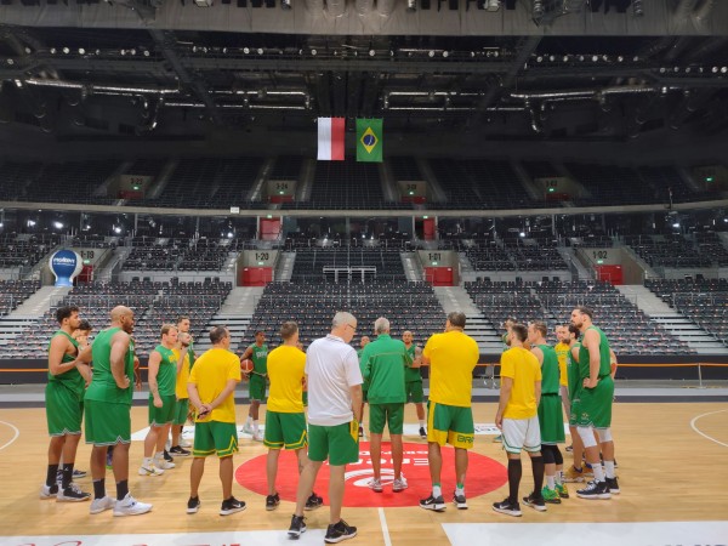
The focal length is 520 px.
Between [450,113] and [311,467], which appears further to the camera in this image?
[450,113]

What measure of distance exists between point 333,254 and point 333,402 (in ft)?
83.7

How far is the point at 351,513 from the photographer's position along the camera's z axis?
5168 millimetres

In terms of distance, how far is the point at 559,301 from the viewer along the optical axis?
22125 mm

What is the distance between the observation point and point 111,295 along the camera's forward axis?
889 inches

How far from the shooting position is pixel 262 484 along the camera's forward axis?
615 centimetres

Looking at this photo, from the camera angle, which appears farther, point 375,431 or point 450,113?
point 450,113

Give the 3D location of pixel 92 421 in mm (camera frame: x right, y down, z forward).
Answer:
(-2658, 1457, 5117)

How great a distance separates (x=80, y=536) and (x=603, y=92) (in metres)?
34.5

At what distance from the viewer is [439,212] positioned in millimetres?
32312

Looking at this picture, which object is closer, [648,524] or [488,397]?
[648,524]

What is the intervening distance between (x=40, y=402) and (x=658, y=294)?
80.7ft

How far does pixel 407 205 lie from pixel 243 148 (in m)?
15.4

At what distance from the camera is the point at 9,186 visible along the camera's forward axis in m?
32.3

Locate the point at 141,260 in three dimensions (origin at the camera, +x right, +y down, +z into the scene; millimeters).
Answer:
(-12094, -692, 28359)

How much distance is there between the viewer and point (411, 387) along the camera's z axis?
27.6 feet

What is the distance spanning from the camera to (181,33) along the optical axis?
83.2 ft

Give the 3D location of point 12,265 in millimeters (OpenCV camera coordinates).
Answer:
(-18134, -407, 26953)

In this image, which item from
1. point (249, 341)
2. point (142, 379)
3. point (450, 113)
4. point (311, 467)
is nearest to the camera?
point (311, 467)

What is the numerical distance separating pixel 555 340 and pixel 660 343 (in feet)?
11.9

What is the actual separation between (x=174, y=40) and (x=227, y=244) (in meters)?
11.8

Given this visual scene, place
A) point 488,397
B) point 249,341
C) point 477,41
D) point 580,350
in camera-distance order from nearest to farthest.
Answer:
point 580,350
point 488,397
point 249,341
point 477,41

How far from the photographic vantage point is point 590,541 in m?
4.47
